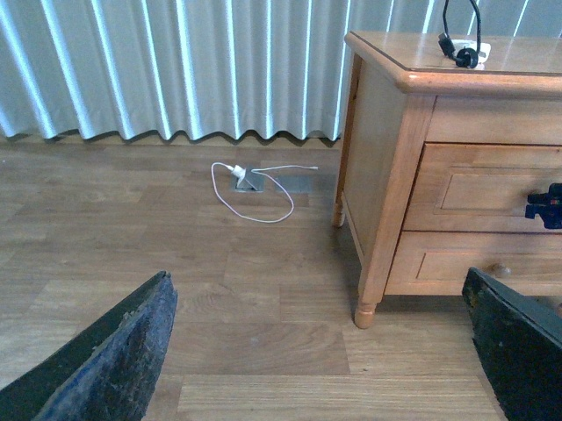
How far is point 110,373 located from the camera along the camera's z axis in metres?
0.07

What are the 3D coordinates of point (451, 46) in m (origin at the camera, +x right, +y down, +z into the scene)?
(0.197, -0.195, 0.400)

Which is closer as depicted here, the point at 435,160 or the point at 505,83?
the point at 505,83

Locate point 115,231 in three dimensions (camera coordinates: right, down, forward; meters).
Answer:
(-0.461, 0.046, 0.973)

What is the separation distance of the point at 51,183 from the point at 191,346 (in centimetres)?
85.0

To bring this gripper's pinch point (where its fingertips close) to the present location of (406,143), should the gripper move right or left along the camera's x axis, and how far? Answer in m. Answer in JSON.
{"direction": "right", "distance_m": 0.160}

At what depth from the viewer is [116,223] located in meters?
1.01

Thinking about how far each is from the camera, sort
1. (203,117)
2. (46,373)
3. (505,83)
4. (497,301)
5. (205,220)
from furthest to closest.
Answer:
(203,117)
(205,220)
(505,83)
(497,301)
(46,373)

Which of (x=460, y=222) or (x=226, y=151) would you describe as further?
(x=226, y=151)

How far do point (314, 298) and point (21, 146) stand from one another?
1363 mm

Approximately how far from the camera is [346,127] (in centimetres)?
84.5

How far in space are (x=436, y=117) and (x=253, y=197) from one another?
2.490 feet

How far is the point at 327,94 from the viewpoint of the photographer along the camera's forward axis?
142.4 centimetres

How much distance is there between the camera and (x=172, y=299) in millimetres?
97

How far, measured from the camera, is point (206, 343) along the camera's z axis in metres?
0.69

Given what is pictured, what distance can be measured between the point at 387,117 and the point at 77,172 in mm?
1137

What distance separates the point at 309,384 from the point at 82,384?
63.1cm

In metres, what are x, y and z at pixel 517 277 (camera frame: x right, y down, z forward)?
(0.421, 0.111, 0.618)

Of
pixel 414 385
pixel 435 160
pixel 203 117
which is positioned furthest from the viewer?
pixel 203 117

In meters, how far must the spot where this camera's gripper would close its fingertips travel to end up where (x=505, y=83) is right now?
0.44

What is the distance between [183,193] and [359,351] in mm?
749

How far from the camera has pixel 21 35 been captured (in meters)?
1.19

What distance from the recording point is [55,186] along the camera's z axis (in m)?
1.15

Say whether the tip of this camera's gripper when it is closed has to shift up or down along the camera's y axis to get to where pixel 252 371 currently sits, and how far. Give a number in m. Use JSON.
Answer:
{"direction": "down", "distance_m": 0.268}

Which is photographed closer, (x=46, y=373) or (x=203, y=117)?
(x=46, y=373)

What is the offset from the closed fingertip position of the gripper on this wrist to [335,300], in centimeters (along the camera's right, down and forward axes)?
(11.3, 17.4, 69.2)

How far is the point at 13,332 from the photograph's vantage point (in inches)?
27.33
